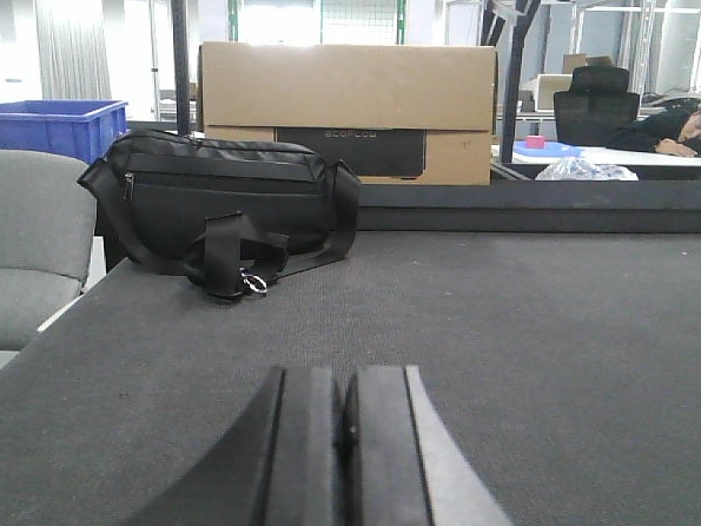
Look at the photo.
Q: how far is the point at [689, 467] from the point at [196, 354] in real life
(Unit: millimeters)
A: 371 mm
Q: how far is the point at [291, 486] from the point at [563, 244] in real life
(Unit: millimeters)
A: 847 mm
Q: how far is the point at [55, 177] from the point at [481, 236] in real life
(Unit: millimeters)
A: 790 mm
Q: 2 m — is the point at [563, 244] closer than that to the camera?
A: Yes
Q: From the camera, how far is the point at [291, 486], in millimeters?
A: 77 mm
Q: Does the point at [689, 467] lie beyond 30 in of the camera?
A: No
